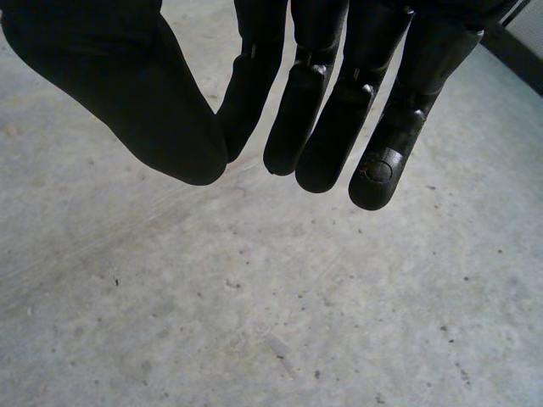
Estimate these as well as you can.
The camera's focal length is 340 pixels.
Query: Work out how far the point at (204,287) is from the point at (540,97). Report lengths in cm.
Result: 122.6
Query: At what distance from the camera does the point at (193,54) appear (cm)?
Result: 76.4
Query: Which object, the point at (48,264) or the point at (506,346), has more distance to the camera?
Result: point at (506,346)
Query: I'd like the distance from the camera to the point at (204,287). Report lengths in cm.
Result: 53.1
